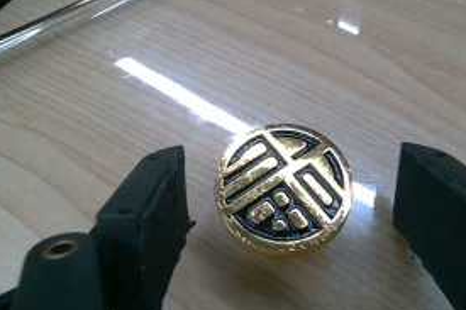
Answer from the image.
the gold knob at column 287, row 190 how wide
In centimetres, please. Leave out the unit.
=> 3.7
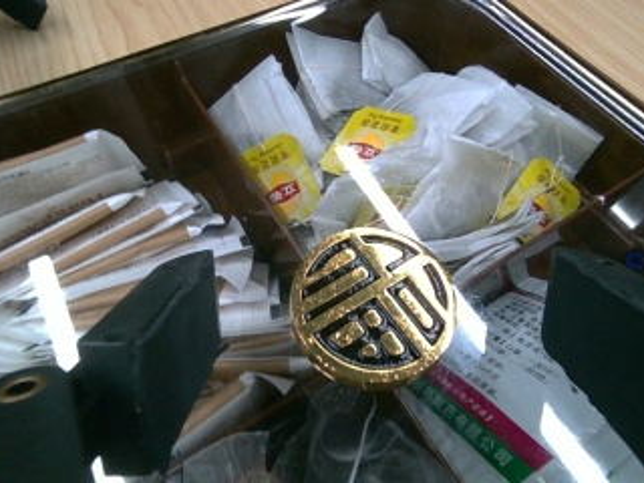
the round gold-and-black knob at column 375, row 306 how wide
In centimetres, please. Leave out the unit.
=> 3.2
